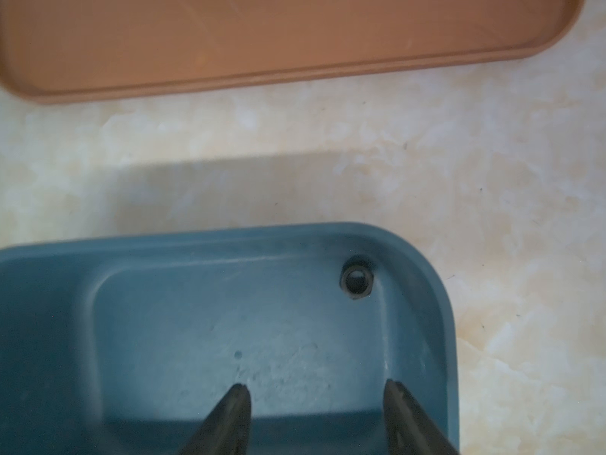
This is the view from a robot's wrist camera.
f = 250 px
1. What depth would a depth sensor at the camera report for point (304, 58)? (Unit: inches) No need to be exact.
Approximately 7 inches.
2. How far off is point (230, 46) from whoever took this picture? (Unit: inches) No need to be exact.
Approximately 7 inches.
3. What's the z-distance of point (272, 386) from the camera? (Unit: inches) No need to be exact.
Approximately 7 inches.
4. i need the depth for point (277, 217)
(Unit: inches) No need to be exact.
Approximately 7 inches.
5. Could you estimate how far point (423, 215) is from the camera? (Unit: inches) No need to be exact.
Approximately 7 inches.
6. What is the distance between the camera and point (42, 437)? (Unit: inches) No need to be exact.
Approximately 6 inches.
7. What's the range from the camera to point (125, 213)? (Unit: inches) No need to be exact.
Approximately 7 inches.
